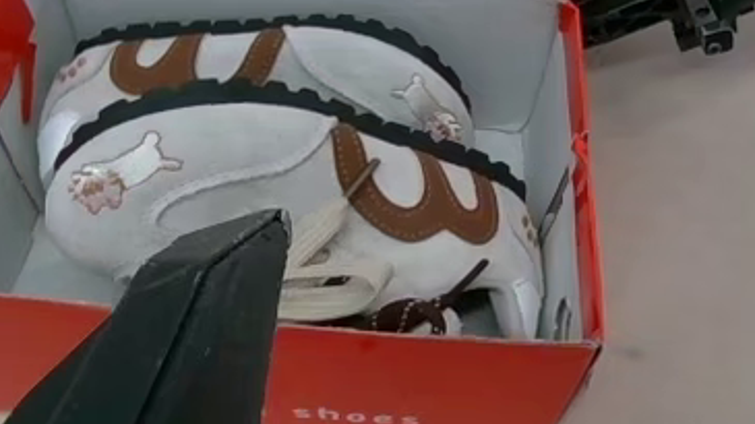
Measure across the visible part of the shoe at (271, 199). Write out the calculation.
True span ≈ 15.4 cm
Opposite edges: (65, 150), (540, 263)
Apparent span = √((540 - 65)² + (263 - 150)²) = 488 px
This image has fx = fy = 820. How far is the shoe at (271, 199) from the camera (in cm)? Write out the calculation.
Distance from the camera = focal length · true span / apparent span = 820 · 15.4 / 488 = 25.9 cm
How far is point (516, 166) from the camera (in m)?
0.348
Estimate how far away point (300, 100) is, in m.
0.255
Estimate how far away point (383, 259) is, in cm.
24.5
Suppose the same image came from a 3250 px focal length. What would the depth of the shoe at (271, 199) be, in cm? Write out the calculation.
Distance from the camera = focal length · true span / apparent span = 3250 · 15.4 / 488 = 102.6 cm
